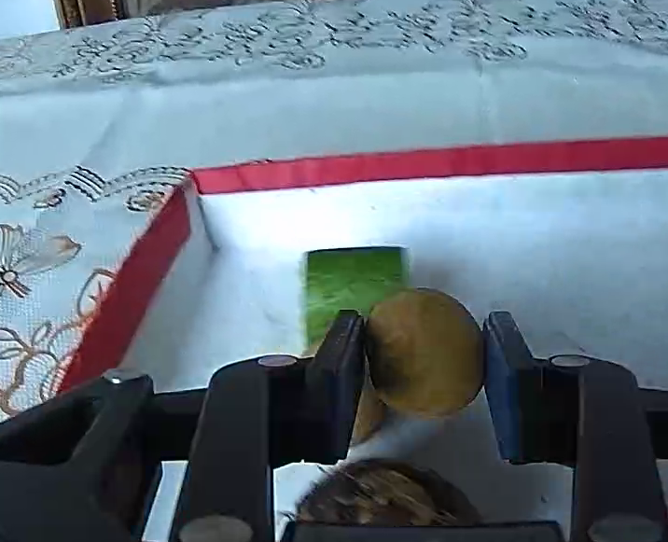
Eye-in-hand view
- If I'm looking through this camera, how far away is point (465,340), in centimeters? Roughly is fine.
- around 14 cm
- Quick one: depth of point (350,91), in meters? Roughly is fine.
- around 0.37 m
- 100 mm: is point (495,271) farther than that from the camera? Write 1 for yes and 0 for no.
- 1
